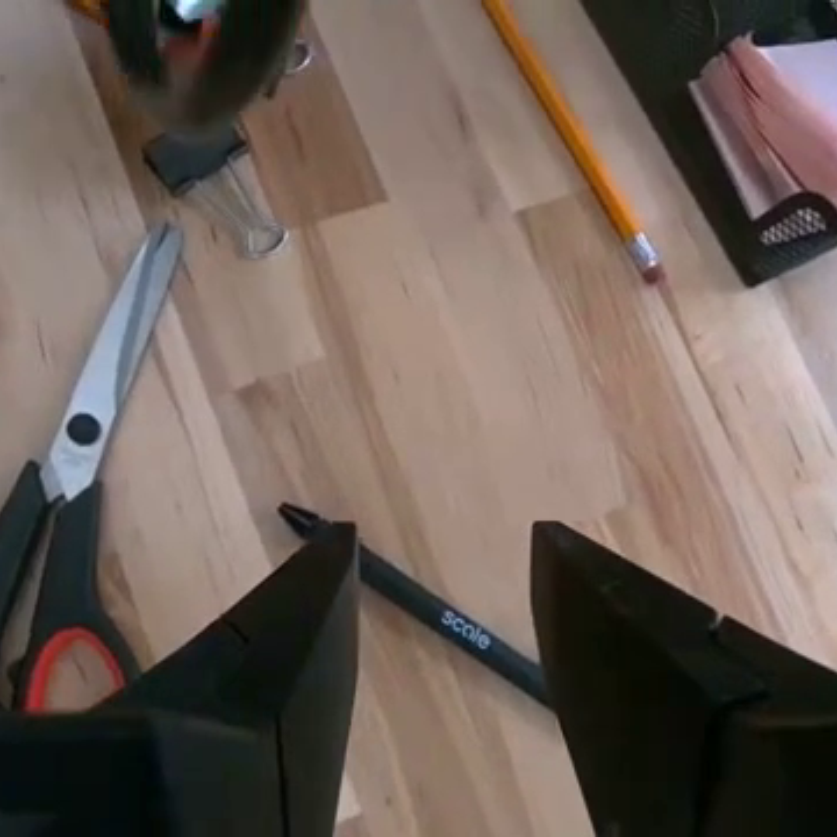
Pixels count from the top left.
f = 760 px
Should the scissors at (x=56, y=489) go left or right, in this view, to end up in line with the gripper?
right
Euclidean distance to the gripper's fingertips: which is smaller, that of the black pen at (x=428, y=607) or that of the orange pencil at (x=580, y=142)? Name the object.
black pen
